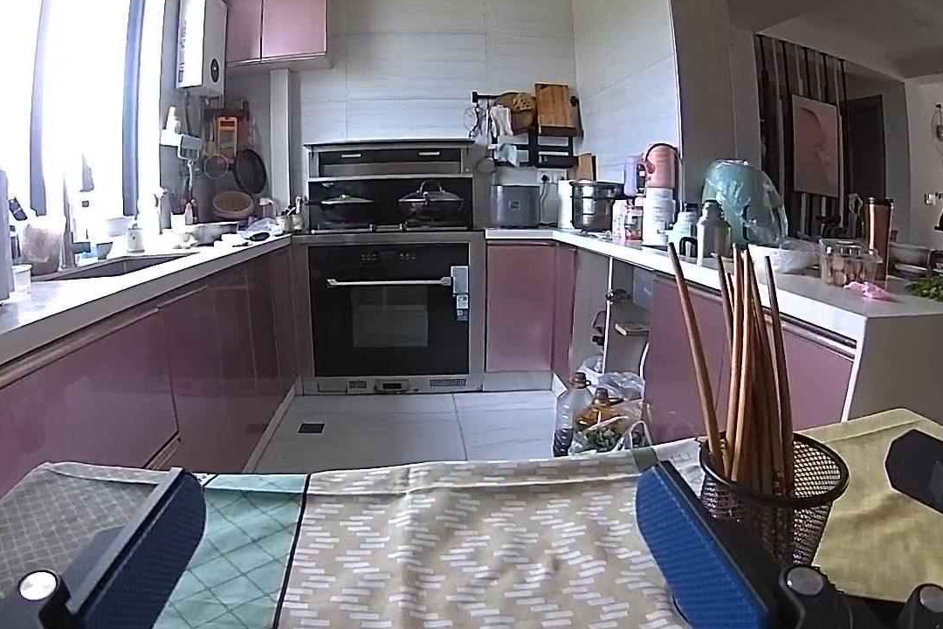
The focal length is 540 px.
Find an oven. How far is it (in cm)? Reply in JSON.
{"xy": [390, 313], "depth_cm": 255.4}
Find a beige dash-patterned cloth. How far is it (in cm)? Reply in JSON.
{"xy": [460, 610], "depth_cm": 27.6}
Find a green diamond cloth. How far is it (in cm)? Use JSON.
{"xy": [207, 592], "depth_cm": 27.9}
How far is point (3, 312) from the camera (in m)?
0.710
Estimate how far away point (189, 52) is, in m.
2.207
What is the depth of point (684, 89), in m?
1.697
